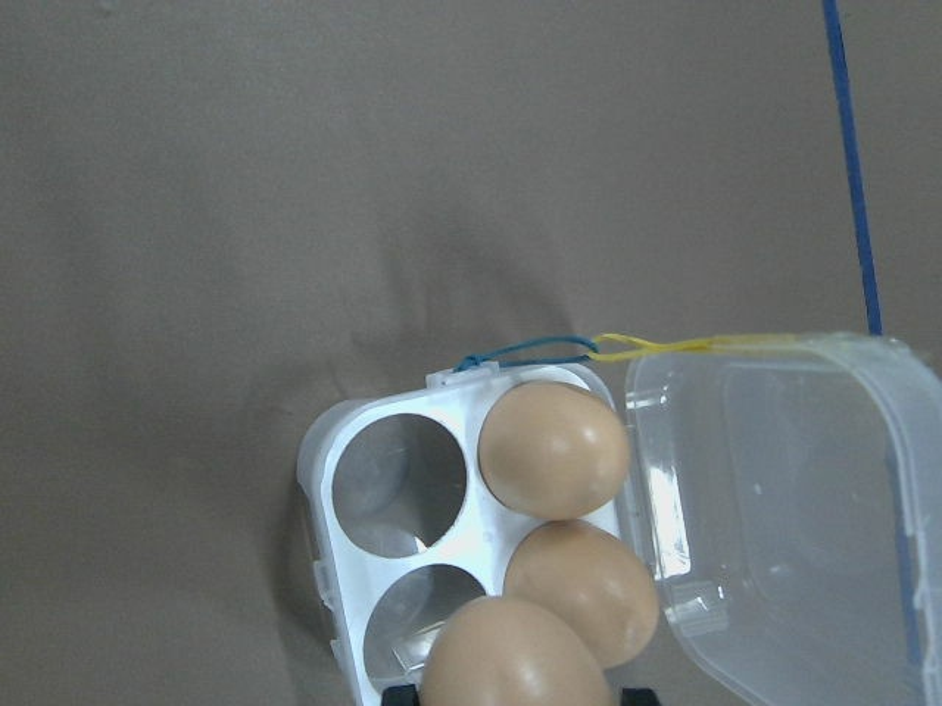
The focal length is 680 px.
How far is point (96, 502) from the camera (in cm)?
19.6
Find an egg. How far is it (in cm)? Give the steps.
Pixel: (554, 444)
Edge pixels: (479, 450), (627, 450)
Size in the image = 627 - 479 = 148 px
Actual size ~ 4.6 cm
Depth = focal length * actual size / size in the image = 680 * 4.6 / 148 = 21.1 cm
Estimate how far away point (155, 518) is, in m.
0.20
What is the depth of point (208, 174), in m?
0.21
